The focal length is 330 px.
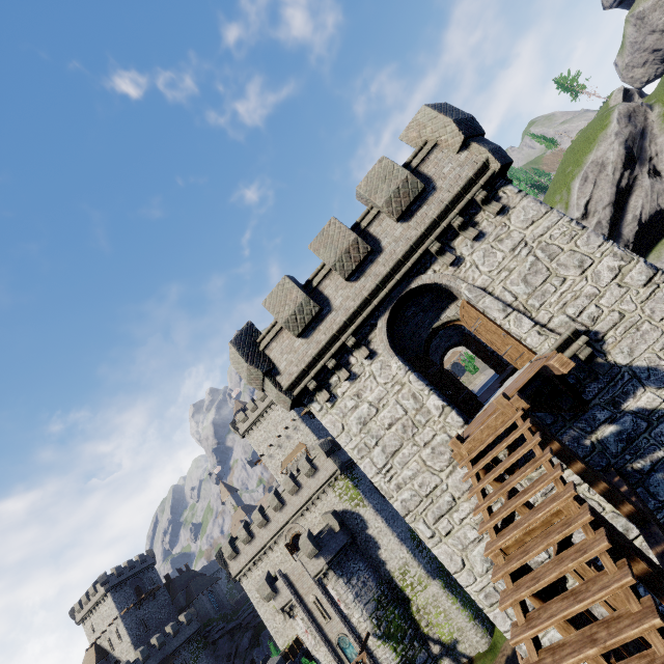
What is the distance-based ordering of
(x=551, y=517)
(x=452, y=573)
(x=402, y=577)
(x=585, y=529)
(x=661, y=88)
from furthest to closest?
1. (x=661, y=88)
2. (x=402, y=577)
3. (x=452, y=573)
4. (x=551, y=517)
5. (x=585, y=529)

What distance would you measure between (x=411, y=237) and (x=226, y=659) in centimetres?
8341

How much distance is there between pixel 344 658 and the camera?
3177 cm

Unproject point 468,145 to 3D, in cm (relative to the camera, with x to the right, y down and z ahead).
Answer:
(422, -576, 1027)

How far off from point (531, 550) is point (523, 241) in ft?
26.9

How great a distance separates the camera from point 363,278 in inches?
433

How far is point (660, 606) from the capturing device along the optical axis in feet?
25.0

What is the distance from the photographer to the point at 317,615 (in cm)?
3328

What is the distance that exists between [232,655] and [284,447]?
143ft

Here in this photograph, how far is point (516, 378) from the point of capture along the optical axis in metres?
9.29

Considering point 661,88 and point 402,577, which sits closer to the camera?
point 402,577

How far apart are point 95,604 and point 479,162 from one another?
9105cm

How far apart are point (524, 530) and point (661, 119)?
7767 centimetres

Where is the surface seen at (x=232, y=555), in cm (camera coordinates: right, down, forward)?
(-1217, 2746, 4078)

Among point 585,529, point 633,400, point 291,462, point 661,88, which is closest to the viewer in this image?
point 585,529

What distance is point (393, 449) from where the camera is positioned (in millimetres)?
10344

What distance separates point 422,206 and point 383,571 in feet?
124

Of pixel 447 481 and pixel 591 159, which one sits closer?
pixel 447 481

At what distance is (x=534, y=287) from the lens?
9.52 metres

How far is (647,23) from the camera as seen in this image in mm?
60906

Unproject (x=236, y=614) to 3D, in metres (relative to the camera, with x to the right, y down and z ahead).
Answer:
(-19.20, 56.58, 66.44)

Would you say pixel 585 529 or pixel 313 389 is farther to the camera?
pixel 313 389

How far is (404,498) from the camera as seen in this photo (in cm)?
1003
